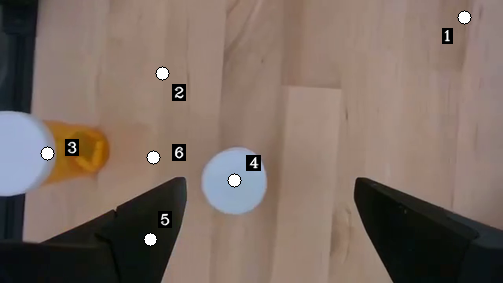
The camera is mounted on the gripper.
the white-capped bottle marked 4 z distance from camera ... 128 mm.
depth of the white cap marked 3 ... 133 mm.
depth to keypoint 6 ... 195 mm.
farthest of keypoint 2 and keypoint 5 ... Keypoint 2.
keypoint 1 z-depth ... 194 mm.
